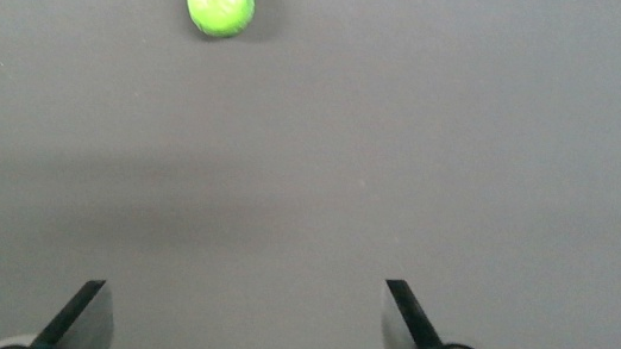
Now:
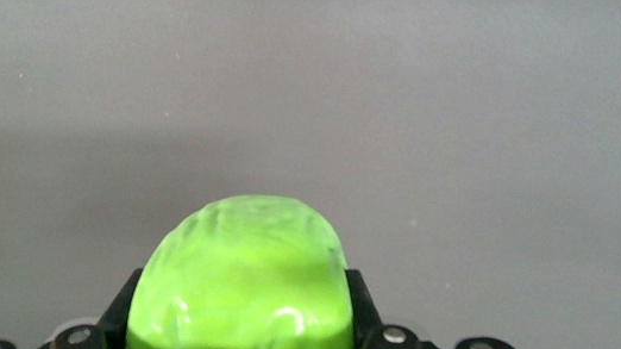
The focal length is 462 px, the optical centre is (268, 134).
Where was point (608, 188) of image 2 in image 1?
[531, 144]
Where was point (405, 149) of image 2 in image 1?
[351, 117]
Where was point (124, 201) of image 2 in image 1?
[101, 176]
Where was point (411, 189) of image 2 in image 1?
[358, 153]
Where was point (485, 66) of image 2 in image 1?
[417, 39]
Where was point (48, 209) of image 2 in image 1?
[31, 186]
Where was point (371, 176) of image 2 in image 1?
[323, 143]
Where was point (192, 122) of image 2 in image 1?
[159, 100]
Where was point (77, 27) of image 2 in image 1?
[52, 19]
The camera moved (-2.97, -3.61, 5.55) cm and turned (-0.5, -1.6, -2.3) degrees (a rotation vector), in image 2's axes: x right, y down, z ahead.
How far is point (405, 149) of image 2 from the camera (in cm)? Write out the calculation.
Match in image 1: (351, 117)
Lens distortion: small
Corrected for the turn = (351, 117) rotated by (0.5, 1.6, 2.3) degrees = (365, 116)
Disparity in x = 365 - 405 = -40 px
Pixels from centre = 365 - 268 = 97 px
Depth = (focal length * move right - pixels from centre * move ahead) / disparity = (462 * (-2.97) - 97 * 5.55) / (-40) = (-1372.14 - 538.35) / (-40) = -1910.49 / (-40) = 47.8 cm
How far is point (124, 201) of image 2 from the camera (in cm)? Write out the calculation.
Match in image 1: (101, 176)
Lens distortion: small
Corrected for the turn = (101, 176) rotated by (0.5, 1.6, 2.3) degrees = (114, 165)
Disparity in y = 165 - 201 = -36 px
Pixels from centre = 165 - 134 = 31 px
Depth = (focal length * move down - pixels from centre * move ahead) / disparity = (462 * (-3.61) - 31 * 5.55) / (-36) = (-1667.82 - 172.05) / (-36) = -1839.87 / (-36) = 51.1 cm
